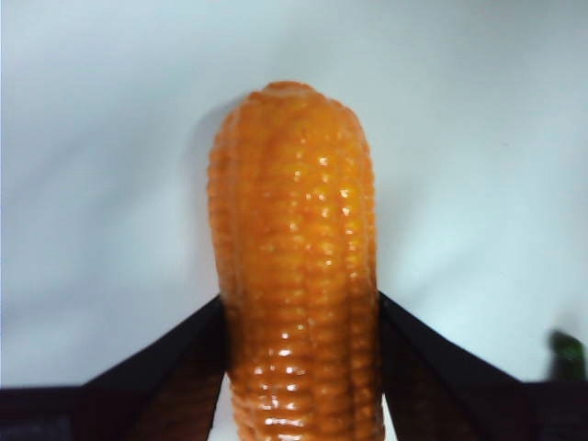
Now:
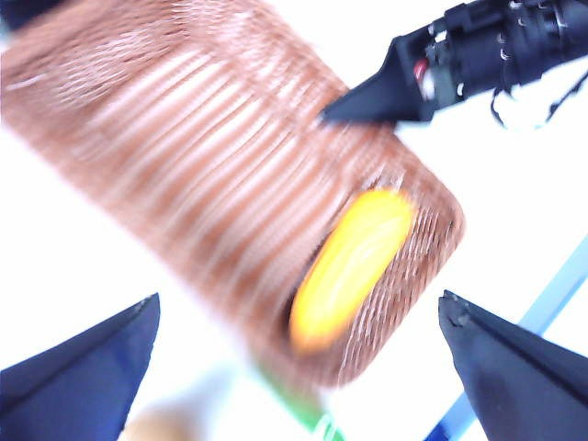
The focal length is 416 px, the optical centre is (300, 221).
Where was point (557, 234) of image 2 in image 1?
out of view
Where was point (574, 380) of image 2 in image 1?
on the gripper
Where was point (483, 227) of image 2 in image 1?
out of view
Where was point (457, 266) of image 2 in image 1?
out of view
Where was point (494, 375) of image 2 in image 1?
on the gripper
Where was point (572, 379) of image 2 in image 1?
on the gripper
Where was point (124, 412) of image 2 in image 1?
on the gripper
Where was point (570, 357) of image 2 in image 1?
on the gripper
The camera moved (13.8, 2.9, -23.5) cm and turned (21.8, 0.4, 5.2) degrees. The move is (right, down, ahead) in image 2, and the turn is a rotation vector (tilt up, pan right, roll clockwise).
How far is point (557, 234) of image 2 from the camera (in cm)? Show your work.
Match in image 1: out of view, so can't triangulate
Depth by eye: about 44.1 cm
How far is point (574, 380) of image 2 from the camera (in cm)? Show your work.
Match in image 1: it moves with the camera, so can't triangulate
Depth by eye: about 6.7 cm
